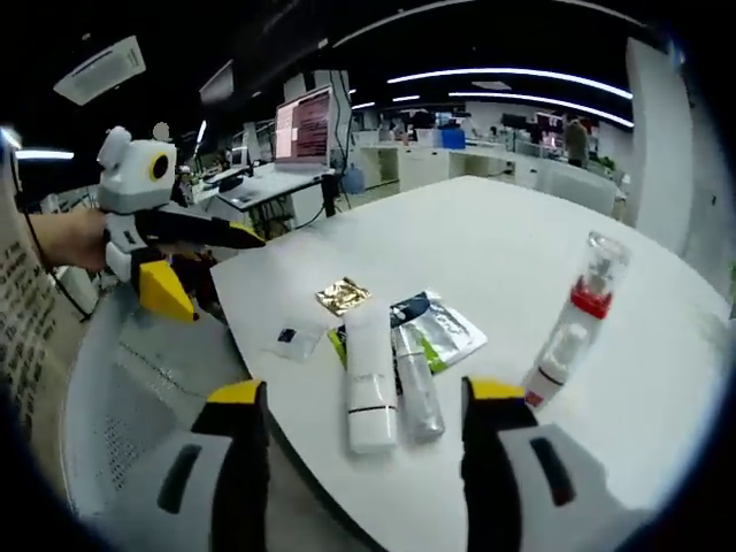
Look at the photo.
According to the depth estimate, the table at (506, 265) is 379 millimetres from the camera.
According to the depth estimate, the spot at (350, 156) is 3547 millimetres from the camera.
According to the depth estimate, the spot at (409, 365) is 209 millimetres from the camera.
